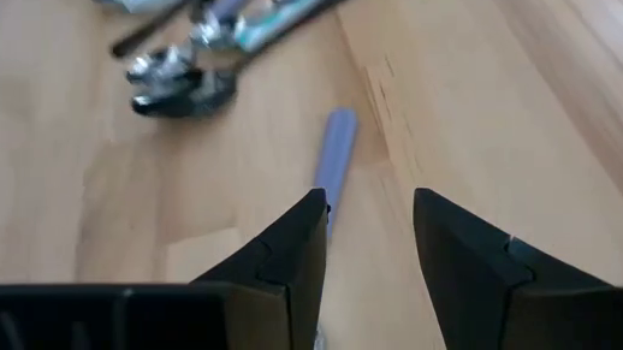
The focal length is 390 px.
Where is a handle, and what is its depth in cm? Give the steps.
Position in the image: (343, 119)
Endpoints: (316, 167), (346, 174)
Span in the image = √((346 − 316)² + (174 − 167)²) = 31 px
Physical span ≈ 1.8 cm
Distance = focal length × physical span ÷ span in the image = 390 × 1.8 ÷ 31 = 22.6 cm
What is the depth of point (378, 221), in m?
0.21
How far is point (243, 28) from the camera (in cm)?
28.6
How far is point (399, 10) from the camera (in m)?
0.30
